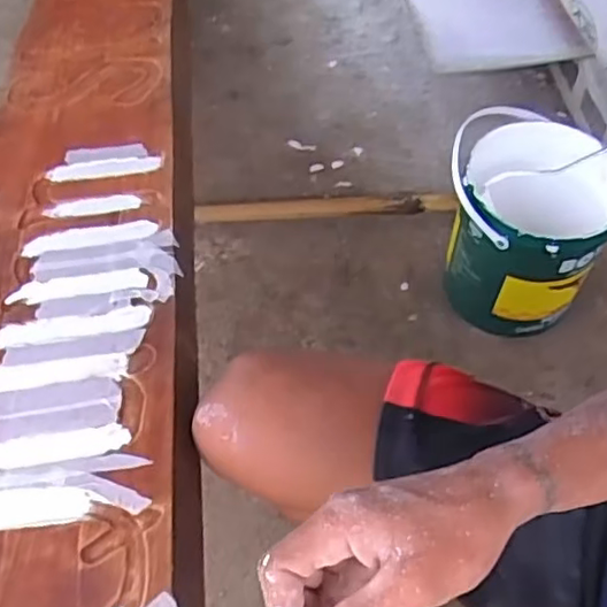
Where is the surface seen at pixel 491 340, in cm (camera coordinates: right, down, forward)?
(24.0, 4.7, 90.4)

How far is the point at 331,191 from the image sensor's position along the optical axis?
103.9 cm

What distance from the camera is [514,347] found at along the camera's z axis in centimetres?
89.5

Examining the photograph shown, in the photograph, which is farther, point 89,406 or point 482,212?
point 482,212

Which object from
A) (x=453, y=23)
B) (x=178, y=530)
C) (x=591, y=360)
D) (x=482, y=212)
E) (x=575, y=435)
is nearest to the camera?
(x=575, y=435)

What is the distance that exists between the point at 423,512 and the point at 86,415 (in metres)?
0.281

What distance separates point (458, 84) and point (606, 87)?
0.221 metres

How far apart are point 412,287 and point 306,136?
0.313 meters

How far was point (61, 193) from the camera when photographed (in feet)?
2.365

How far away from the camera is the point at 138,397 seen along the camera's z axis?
52.5 centimetres

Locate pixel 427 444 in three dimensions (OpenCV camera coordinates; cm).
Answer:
(8.3, 9.5, 48.1)

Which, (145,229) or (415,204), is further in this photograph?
(415,204)

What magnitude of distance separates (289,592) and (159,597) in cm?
11.6

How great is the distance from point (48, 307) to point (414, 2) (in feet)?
2.693

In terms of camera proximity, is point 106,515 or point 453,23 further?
point 453,23

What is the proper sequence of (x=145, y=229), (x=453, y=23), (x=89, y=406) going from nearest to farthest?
(x=89, y=406) < (x=145, y=229) < (x=453, y=23)

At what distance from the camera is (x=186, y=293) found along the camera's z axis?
24.35 inches

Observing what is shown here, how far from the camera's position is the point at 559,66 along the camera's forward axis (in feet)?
3.546

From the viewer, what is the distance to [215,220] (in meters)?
0.980

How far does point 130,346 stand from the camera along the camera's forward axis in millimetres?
566

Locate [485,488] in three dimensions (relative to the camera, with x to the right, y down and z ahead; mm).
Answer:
(89, 90, 347)

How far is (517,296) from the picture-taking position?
816mm

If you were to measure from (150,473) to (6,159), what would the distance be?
437 millimetres
